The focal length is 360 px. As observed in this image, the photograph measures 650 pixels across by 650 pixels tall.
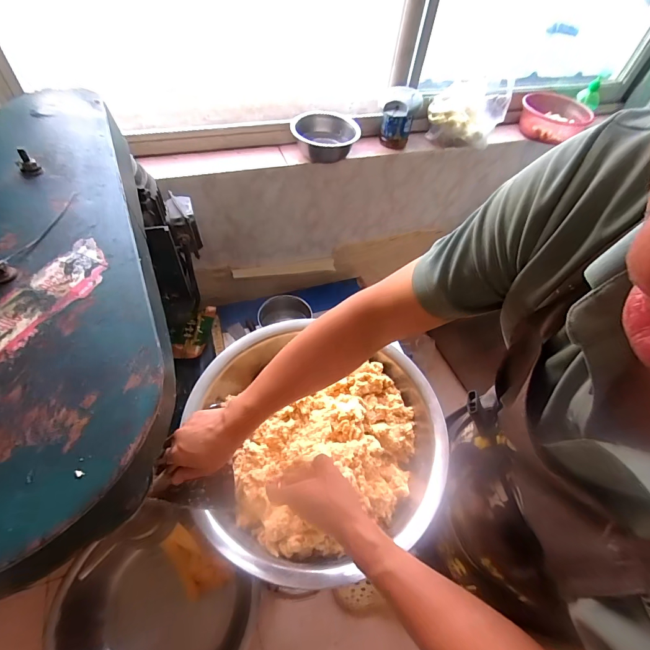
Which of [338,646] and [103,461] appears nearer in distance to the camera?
[103,461]

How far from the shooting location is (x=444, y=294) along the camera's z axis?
0.349 meters

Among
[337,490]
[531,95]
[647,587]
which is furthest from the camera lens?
[531,95]

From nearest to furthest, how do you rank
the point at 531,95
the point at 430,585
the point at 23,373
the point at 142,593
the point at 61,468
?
the point at 61,468 → the point at 23,373 → the point at 430,585 → the point at 142,593 → the point at 531,95

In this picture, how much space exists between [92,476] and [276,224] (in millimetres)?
885

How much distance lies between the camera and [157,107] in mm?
936

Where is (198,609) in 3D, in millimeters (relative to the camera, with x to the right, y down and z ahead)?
(-388, 874, 1091)

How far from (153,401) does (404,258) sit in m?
1.050

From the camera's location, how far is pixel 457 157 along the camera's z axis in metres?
1.079

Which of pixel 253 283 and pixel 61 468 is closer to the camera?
pixel 61 468

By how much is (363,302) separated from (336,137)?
0.707 m

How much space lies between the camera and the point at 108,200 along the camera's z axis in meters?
0.457

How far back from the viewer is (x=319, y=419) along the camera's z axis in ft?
2.065

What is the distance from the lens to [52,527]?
24.5 centimetres

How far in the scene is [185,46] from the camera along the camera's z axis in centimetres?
72.4

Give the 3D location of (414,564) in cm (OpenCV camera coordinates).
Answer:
(9.5, 25.4, 37.7)

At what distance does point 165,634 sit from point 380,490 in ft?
3.020

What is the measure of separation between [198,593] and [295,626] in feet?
1.038

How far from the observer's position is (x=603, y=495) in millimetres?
239

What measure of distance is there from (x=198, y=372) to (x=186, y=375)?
3.1 cm

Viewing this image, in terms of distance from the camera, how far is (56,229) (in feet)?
1.383

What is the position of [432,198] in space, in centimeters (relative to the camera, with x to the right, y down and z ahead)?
(34.1, -40.1, 112.4)

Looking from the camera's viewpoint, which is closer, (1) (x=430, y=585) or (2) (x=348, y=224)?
(1) (x=430, y=585)
